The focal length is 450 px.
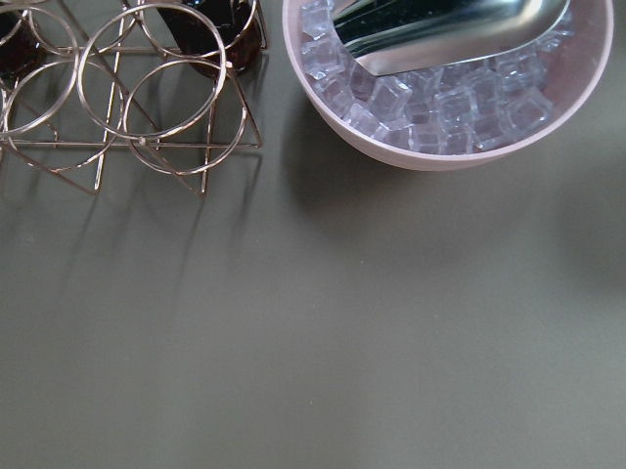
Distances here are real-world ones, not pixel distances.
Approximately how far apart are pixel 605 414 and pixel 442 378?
0.12 m

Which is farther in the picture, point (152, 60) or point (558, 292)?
point (152, 60)

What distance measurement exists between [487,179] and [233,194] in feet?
0.67

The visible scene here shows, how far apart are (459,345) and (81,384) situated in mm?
286

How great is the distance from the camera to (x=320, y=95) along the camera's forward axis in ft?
1.01

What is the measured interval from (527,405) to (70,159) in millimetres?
409

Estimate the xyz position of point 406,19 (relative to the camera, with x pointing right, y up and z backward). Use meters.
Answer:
(0.059, 0.138, -0.291)

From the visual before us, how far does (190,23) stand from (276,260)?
17.8cm

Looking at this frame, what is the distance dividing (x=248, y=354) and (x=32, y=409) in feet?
0.56

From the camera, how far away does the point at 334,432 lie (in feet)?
1.07

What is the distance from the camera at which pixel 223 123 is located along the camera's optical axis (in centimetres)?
38.0

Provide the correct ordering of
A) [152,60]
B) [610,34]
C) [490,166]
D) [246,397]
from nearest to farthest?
[610,34] < [246,397] < [490,166] < [152,60]

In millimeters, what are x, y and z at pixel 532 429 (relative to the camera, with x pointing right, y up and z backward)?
(155, -139, -320)

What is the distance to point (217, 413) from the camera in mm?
334

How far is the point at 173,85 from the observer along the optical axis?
0.39 metres

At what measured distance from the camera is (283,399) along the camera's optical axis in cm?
33.3

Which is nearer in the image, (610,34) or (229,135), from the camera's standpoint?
(610,34)

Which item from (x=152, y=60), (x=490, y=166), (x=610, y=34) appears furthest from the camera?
(x=152, y=60)

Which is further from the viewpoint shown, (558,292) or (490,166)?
(490,166)

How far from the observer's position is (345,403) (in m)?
0.33

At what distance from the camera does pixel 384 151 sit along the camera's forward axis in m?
0.27

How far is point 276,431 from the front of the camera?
1.080 feet

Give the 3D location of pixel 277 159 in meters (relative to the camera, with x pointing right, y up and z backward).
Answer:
(-0.030, 0.060, -0.371)
